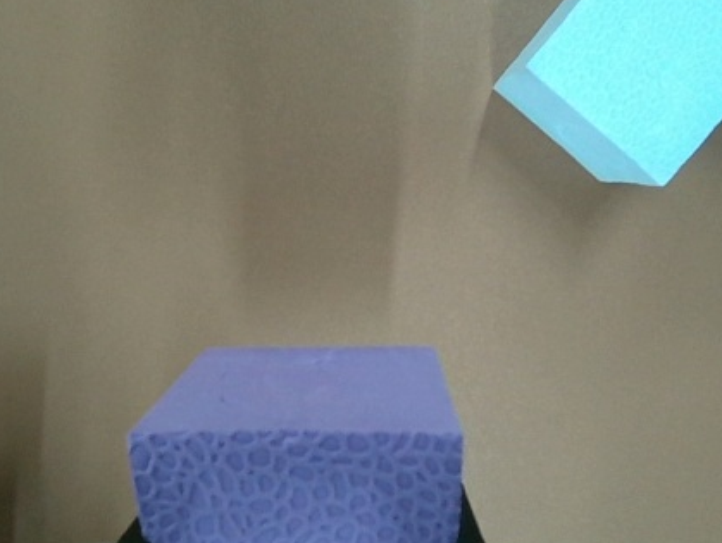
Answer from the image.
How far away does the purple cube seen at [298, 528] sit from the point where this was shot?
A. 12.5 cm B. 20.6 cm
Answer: A
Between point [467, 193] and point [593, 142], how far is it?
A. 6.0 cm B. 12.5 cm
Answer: A
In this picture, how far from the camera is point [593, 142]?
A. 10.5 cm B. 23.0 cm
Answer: B
